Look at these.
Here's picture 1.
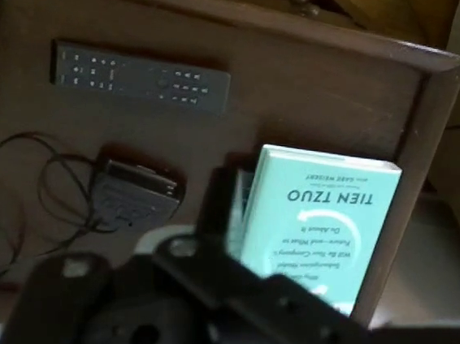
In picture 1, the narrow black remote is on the left.
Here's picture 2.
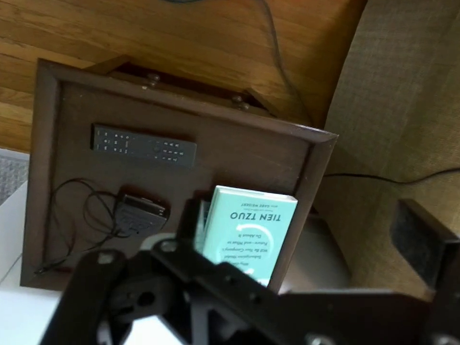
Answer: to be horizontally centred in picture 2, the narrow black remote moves right.
